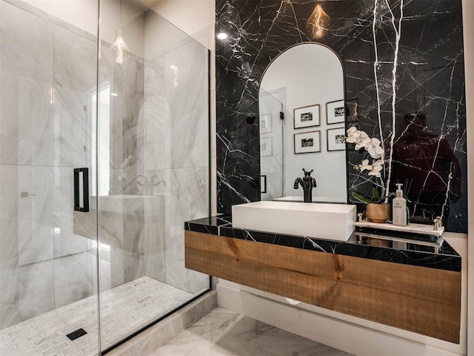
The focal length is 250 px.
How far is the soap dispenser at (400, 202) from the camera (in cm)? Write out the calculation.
Edges: (399, 183), (399, 226)
True size ≈ 21.8 cm
Size in the image = 226 − 183 = 43 px
Distance = focal length × true size / size in the image = 250 × 21.8 / 43 = 126.7 cm
